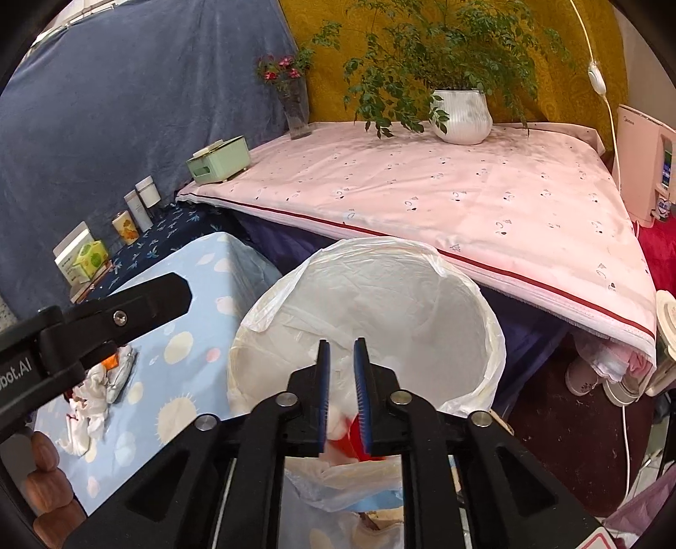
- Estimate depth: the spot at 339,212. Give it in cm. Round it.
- 35 cm.
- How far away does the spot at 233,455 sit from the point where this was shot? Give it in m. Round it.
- 0.06 m.
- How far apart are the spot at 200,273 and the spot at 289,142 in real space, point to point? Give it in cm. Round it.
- 80 cm.
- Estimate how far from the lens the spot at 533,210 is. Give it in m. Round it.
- 0.27 m.
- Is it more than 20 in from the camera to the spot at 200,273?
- Nope.
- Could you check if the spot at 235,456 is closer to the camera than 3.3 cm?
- Nope.
